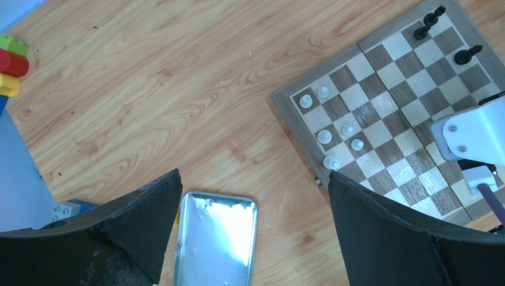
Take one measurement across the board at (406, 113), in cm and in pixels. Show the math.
Physical size ≈ 28.3 cm
Edges: (362, 40), (470, 218)
Apparent size = √((470 − 362)² + (218 − 40)²) = 208 px
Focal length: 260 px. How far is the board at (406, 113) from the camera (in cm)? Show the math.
Depth = focal length × physical size ÷ apparent size = 260 × 28.3 ÷ 208 = 35.4 cm
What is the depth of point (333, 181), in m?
0.141
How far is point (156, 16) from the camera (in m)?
0.433
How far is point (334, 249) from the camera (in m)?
0.385
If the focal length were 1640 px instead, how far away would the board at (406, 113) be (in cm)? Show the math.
Depth = focal length × physical size ÷ apparent size = 1640 × 28.3 ÷ 208 = 223.1 cm
